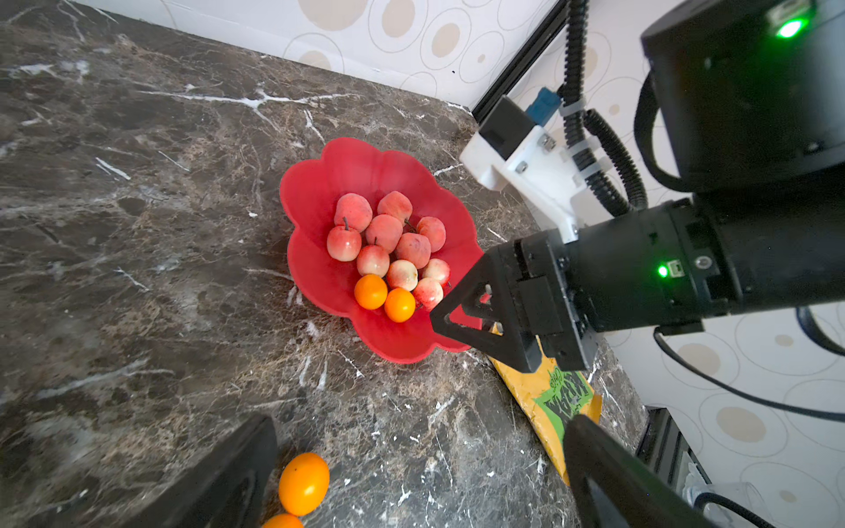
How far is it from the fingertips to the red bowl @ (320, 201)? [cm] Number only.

26.7

